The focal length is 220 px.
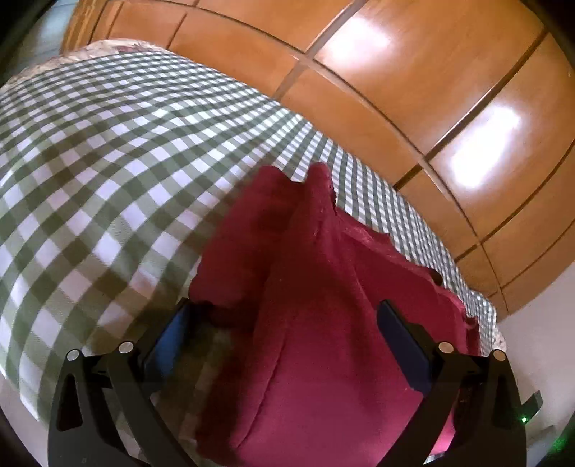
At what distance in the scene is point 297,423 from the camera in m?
0.082

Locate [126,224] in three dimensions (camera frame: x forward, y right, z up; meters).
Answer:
(0.106, -0.096, 0.010)

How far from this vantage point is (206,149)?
0.196m

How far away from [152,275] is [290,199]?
12.5cm

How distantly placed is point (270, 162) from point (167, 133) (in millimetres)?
127

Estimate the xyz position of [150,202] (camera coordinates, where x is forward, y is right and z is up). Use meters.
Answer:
(0.126, -0.092, 0.026)

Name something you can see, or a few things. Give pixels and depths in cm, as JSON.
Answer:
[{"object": "checked cloth", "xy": [108, 180], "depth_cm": 10.9}]

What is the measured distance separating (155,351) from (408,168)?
0.613m

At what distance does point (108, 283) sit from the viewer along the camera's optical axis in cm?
8.4

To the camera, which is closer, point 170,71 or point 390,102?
point 170,71

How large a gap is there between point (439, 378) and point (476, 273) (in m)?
0.918

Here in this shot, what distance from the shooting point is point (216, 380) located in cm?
9.2

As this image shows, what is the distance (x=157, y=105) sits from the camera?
185 mm

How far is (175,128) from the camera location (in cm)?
18.1

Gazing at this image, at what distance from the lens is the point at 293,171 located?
276 mm

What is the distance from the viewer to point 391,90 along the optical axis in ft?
1.285

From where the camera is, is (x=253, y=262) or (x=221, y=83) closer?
(x=253, y=262)
